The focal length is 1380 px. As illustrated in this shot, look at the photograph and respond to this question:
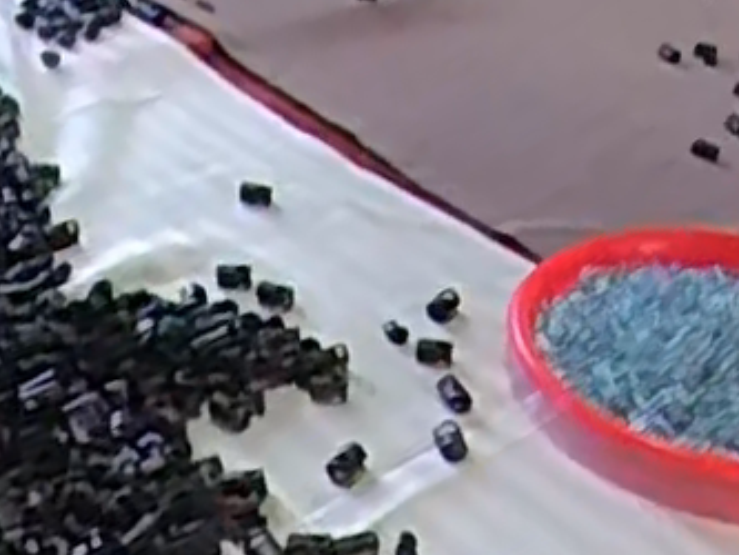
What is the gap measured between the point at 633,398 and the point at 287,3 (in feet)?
1.746

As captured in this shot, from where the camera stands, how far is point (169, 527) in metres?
0.546

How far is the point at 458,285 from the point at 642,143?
24.4cm

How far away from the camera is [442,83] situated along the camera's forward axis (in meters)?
1.007

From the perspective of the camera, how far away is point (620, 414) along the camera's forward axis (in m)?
0.655

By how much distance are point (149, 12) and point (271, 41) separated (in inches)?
3.56

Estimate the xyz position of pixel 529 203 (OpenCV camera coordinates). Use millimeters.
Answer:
(104, -48, 892)

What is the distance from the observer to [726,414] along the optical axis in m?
0.645

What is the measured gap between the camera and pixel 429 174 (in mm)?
923

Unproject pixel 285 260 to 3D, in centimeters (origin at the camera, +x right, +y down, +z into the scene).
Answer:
(-4.7, -0.9, 77.3)

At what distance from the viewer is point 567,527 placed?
605mm

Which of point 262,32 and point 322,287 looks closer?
point 322,287

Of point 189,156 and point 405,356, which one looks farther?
point 189,156

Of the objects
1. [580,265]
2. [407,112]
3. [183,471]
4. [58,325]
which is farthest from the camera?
[407,112]

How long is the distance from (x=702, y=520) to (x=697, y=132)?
0.376 metres

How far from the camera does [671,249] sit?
74.9 cm

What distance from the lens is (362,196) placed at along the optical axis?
2.749 ft

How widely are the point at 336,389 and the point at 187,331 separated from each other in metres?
0.078

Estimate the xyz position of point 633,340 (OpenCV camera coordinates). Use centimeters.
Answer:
(13.3, 3.2, 68.7)

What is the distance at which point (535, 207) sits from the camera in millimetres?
885

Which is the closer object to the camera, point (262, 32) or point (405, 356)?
point (405, 356)

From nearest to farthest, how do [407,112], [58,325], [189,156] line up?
[58,325]
[189,156]
[407,112]

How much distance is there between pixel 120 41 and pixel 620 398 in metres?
0.503
